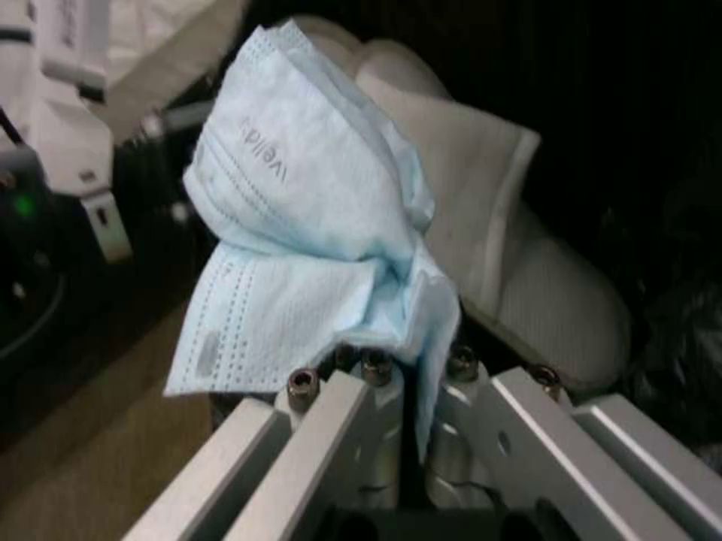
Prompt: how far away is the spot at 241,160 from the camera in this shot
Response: Approx. 0.110m.

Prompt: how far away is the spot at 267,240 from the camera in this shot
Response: Approx. 0.110m.

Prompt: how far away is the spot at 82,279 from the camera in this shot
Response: Approx. 0.185m.

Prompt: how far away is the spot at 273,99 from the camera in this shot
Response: Approx. 0.116m.

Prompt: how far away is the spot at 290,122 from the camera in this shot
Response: Approx. 0.113m.

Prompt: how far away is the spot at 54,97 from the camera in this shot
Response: Approx. 0.170m.

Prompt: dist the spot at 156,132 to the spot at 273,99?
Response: Approx. 0.112m.

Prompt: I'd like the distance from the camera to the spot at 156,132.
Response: Approx. 0.192m.

